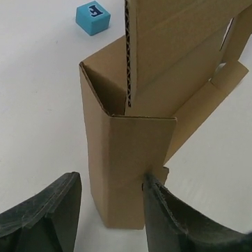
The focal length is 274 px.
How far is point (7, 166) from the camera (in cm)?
22.6
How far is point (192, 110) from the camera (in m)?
0.289
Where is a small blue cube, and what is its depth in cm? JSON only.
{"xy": [92, 18], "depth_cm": 30.5}
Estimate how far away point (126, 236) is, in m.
0.219
